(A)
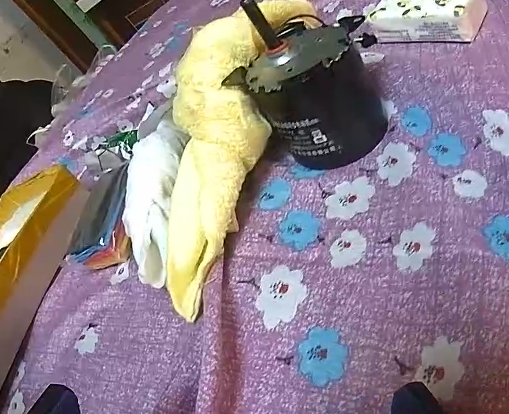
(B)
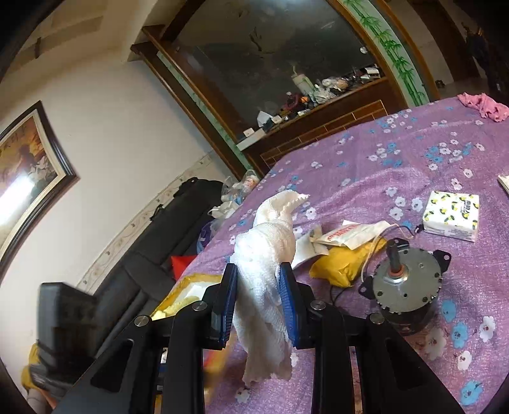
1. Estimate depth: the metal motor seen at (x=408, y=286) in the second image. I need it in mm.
104
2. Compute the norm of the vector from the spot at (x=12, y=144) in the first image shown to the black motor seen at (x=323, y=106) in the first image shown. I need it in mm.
1419
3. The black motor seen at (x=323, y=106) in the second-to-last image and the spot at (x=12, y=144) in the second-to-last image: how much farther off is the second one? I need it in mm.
1092
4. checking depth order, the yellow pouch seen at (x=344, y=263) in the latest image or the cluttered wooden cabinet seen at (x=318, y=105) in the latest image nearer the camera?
yellow pouch
